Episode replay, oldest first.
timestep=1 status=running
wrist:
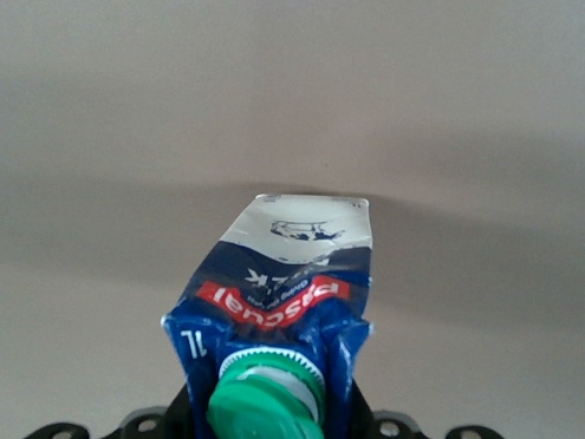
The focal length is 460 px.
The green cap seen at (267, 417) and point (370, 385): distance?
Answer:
approximately 32.5 centimeters
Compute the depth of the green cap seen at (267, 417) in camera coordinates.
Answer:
approximately 10.6 centimeters
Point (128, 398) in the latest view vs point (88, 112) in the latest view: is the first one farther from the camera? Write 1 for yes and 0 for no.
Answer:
1
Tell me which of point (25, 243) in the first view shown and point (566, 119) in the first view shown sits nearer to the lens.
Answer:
point (566, 119) in the first view shown
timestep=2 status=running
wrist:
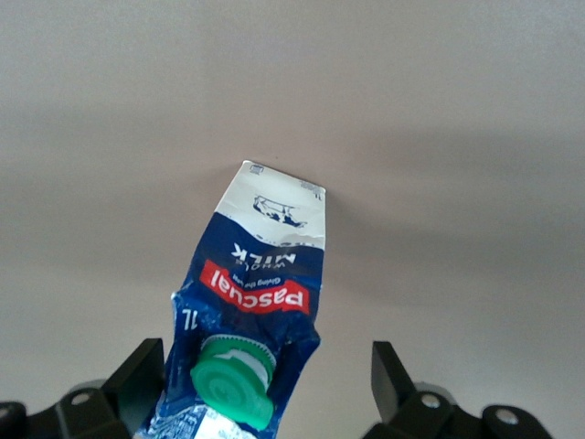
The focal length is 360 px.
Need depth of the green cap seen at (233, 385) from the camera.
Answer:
approximately 13.0 centimeters
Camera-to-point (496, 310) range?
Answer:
approximately 34.7 centimeters
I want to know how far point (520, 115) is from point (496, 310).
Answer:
approximately 18.9 centimeters
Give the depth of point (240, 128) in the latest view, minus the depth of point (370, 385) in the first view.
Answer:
-11.8 centimeters
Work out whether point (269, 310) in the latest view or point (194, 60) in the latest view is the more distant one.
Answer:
point (194, 60) in the latest view
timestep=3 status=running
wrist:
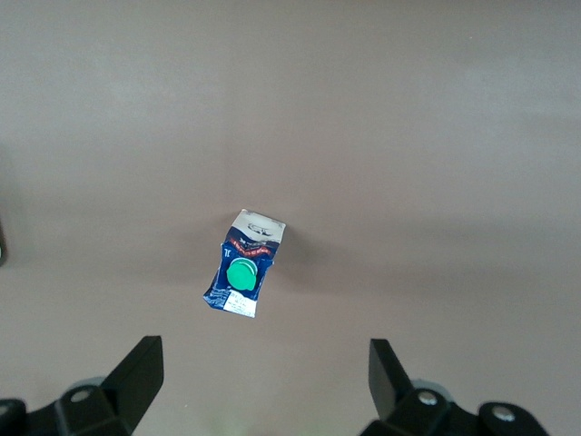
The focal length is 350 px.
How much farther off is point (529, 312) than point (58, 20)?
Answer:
approximately 8.0 centimeters
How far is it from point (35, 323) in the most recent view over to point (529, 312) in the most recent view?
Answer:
approximately 86.8 centimeters
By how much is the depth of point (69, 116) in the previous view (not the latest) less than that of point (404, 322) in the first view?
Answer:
8.5 centimeters
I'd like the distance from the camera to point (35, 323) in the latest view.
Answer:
approximately 62.7 centimeters
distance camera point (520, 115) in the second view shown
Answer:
approximately 27.0 centimeters
